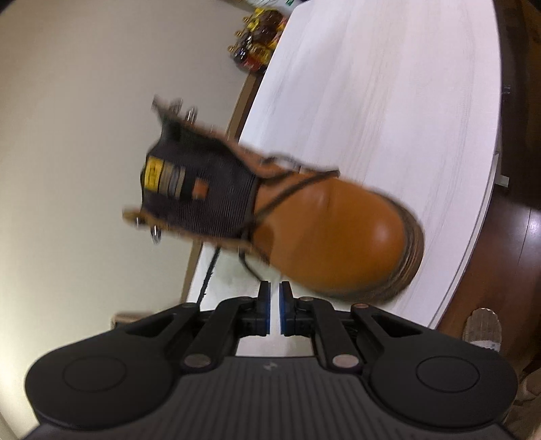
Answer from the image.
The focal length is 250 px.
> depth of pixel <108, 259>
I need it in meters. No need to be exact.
1.58m from the camera.
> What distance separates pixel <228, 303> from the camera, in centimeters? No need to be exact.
I'd estimate 10cm.
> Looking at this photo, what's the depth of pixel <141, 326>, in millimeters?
It's 70mm away.
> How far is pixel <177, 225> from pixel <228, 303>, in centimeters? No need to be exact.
Approximately 16cm.
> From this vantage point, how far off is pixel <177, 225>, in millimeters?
I'd estimate 236mm.
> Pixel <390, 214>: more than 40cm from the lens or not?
no
